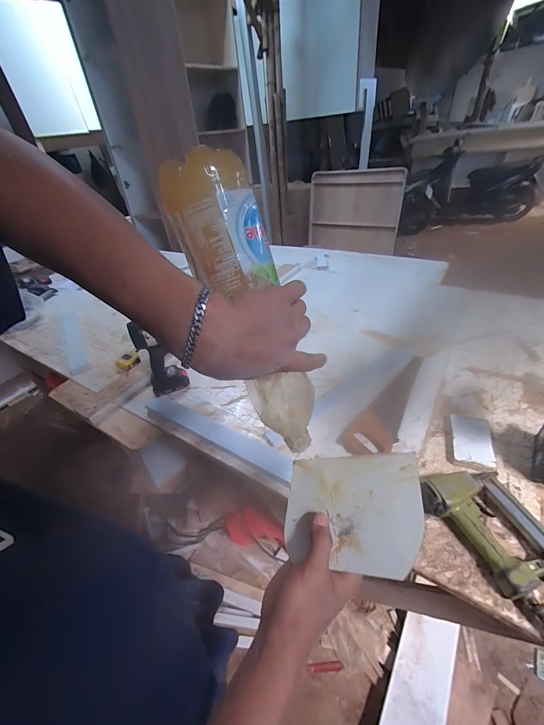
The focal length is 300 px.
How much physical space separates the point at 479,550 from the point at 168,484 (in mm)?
1264

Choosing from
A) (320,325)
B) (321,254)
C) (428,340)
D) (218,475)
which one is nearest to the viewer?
(428,340)

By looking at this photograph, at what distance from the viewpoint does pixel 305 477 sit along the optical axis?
38.3 centimetres

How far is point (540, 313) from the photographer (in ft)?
3.574

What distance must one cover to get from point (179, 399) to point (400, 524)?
75.4 centimetres

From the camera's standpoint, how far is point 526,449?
26.56 inches

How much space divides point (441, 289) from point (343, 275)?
0.478 metres

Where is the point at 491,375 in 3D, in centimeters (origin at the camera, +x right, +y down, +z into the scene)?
(64.4, 3.7, 86.8)

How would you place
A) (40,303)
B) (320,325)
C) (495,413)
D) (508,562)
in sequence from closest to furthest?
(508,562) < (495,413) < (320,325) < (40,303)

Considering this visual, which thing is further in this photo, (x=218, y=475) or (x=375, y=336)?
(x=218, y=475)

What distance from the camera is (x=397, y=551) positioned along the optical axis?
0.278 m

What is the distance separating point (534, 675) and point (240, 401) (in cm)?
122.8

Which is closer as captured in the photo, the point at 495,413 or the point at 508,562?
the point at 508,562

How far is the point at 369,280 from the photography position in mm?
1533

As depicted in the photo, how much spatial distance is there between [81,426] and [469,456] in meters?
2.124

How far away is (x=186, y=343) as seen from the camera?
21.4 cm

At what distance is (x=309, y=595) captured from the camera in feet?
0.871

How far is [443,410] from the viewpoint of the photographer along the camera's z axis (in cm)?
78.8

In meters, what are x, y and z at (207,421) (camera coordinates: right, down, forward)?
(-0.180, 0.163, 0.823)

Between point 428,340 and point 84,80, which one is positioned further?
point 84,80

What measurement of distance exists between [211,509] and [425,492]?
101.8 centimetres

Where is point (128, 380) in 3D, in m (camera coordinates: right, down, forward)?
(-0.483, 0.059, 0.994)

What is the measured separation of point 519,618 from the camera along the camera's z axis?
45.5 centimetres
